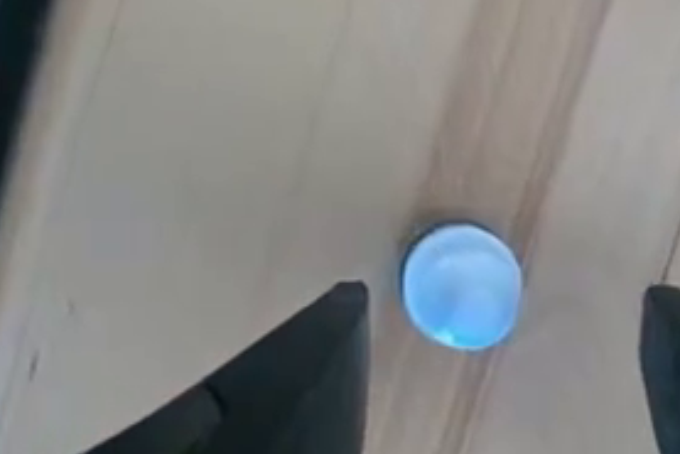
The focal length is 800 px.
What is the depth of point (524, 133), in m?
0.14
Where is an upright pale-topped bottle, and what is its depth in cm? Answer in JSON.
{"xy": [460, 283], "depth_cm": 10.2}
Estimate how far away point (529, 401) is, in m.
0.15
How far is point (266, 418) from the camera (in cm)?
6.6
